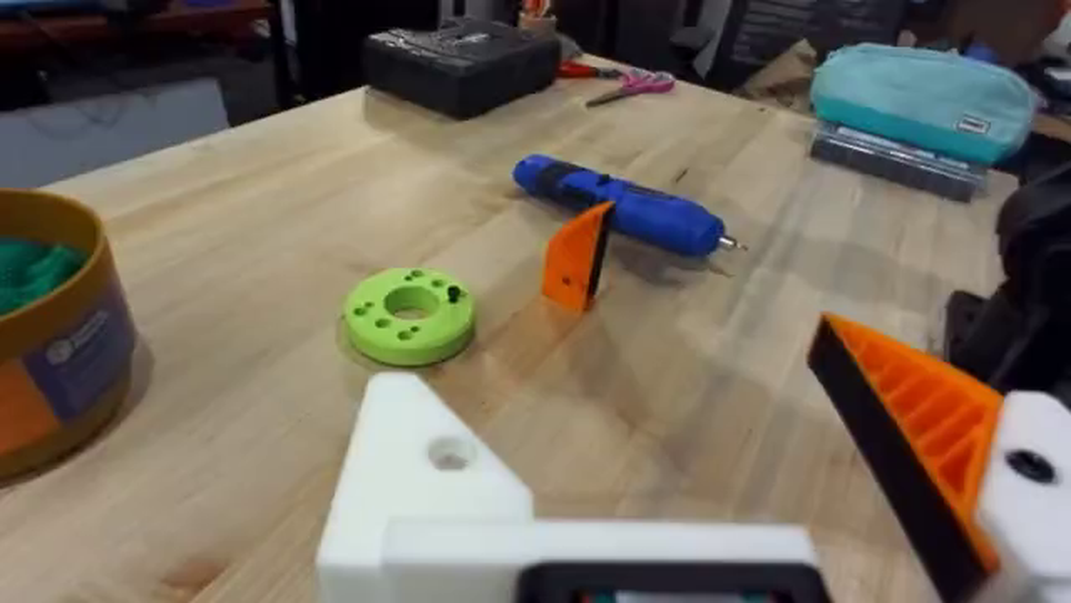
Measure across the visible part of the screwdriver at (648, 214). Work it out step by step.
Real span ≈ 23.0 cm
Endpoints: (514, 170), (746, 247)
Apparent span = √((746 − 514)² + (247 − 170)²) = 244 px
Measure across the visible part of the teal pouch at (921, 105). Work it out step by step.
Real span ≈ 10.7 cm
Endpoints: (911, 143), (936, 53)
Apparent span = √((936 − 911)² + (143 − 53)²) = 93 px
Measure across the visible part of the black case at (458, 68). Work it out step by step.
Real span ≈ 25.8 cm
Endpoints: (365, 68), (556, 68)
Apparent span = 556 − 365 = 191 px
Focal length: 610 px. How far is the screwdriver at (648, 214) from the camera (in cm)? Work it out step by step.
Depth = focal length × real span ÷ apparent span = 610 × 23.0 ÷ 244 = 57.5 cm
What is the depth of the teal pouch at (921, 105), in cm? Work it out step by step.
Depth = focal length × real span ÷ apparent span = 610 × 10.7 ÷ 93 = 70.2 cm
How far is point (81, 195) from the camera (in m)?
0.514
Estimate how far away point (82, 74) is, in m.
1.285
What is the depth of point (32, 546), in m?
0.278
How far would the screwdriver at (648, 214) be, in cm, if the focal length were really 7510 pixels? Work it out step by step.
Depth = focal length × real span ÷ apparent span = 7510 × 23.0 ÷ 244 = 707.9 cm
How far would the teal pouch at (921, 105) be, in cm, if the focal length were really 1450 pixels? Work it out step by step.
Depth = focal length × real span ÷ apparent span = 1450 × 10.7 ÷ 93 = 166.8 cm
